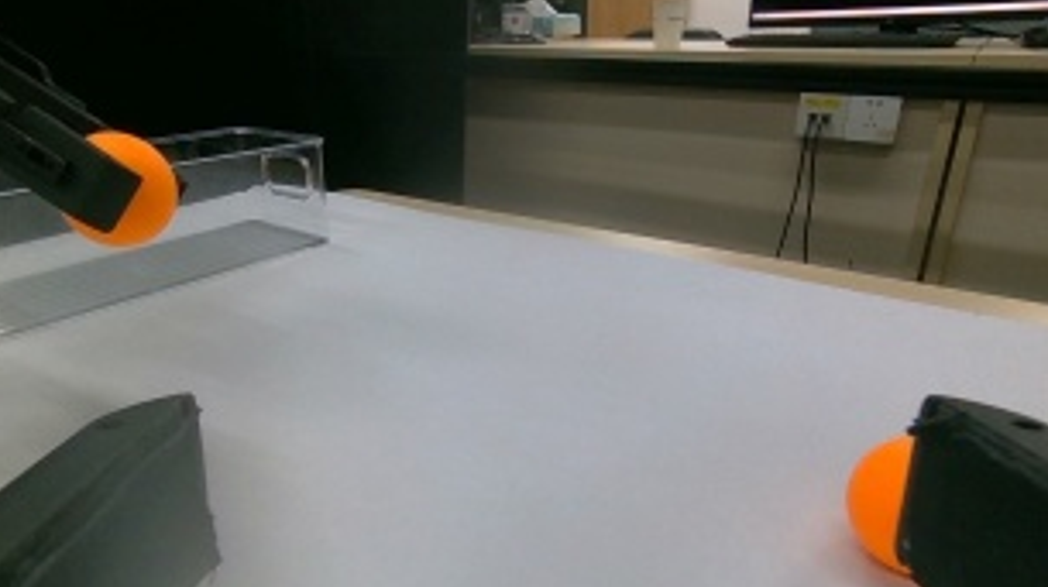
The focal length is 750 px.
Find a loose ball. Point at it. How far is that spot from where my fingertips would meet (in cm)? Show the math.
Where the fingertips would meet: pixel (542, 417), depth ≈ 11.2 cm
Loose ball: pixel (881, 506), depth ≈ 20.7 cm
Ahead = object depth - fingertip depth = 20.7 - 11.2 = 9.5 cm
Right of the fingertips ≈ 10.2 cm
Down from the fingertips ≈ 3.1 cm
Straight-line distance = √(ahead² + right² + down²) = √(9.5² + 10.2² + 3.1²) = 14.3 cm
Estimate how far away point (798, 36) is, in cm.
158.0
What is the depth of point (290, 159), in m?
0.490
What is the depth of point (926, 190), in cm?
139.8
